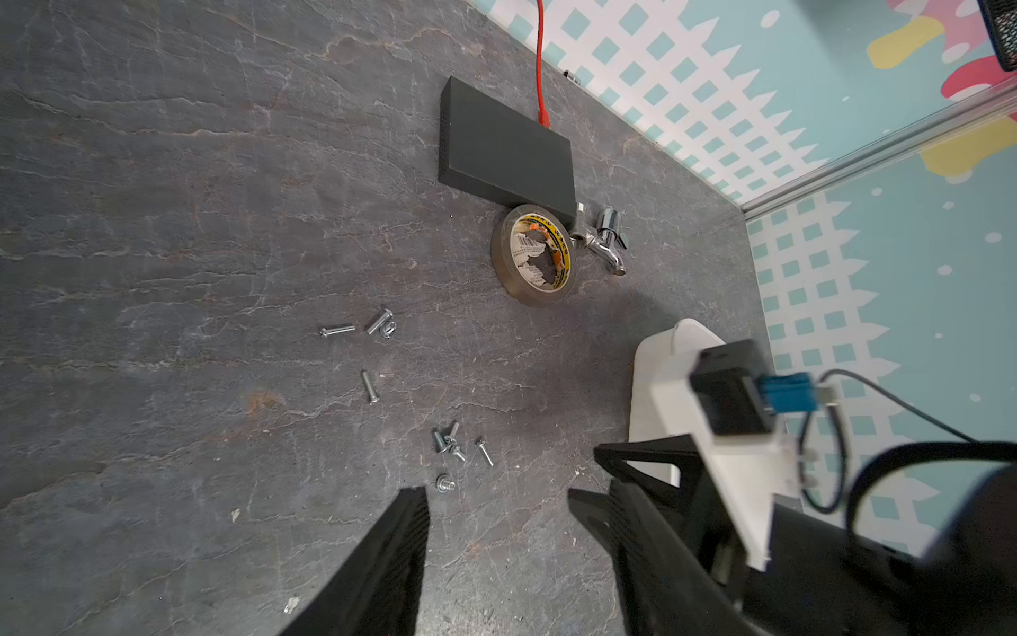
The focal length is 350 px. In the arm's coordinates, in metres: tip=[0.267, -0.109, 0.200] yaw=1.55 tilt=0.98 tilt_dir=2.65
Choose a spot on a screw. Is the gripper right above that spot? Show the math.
Screw: pixel (443, 484)
Going straight down, the gripper lands at: (356, 476)
Error right in the image: about 0.063 m
Error up in the image: about -0.008 m
Image right, in the arm's axes = (cos(yaw), sin(yaw)) = (cos(1.55), sin(1.55)) = (0.021, 1.000)
Image up, in the arm's axes = (-sin(yaw), cos(yaw)) = (-1.000, 0.021)
Move = error right * image right + error up * image up = 0.063 * (0.021, 1.000) + (-0.008) * (-1.000, 0.021) = (0.009, 0.063) m
Target = tip + move = (0.267, -0.109) + (0.009, 0.063) = (0.276, -0.046) m
Distance to move = sqrt(0.009^2 + 0.063^2) = 0.064 m
Lined up (within 0.02 m)? 0.064 >= 0.02, so no
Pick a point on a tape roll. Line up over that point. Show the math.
Tape roll: pixel (531, 244)
Going straight down, the gripper lands at: (356, 476)
Error right in the image: about 0.143 m
Error up in the image: about 0.208 m
Image right, in the arm's axes = (cos(yaw), sin(yaw)) = (cos(1.55), sin(1.55)) = (0.021, 1.000)
Image up, in the arm's axes = (-sin(yaw), cos(yaw)) = (-1.000, 0.021)
Move = error right * image right + error up * image up = 0.143 * (0.021, 1.000) + 0.208 * (-1.000, 0.021) = (-0.205, 0.147) m
Target = tip + move = (0.267, -0.109) + (-0.205, 0.147) = (0.062, 0.038) m
Distance to move = sqrt((-0.205)^2 + 0.147^2) = 0.252 m
Lined up before moving (within 0.02 m)? 0.252 >= 0.02, so no
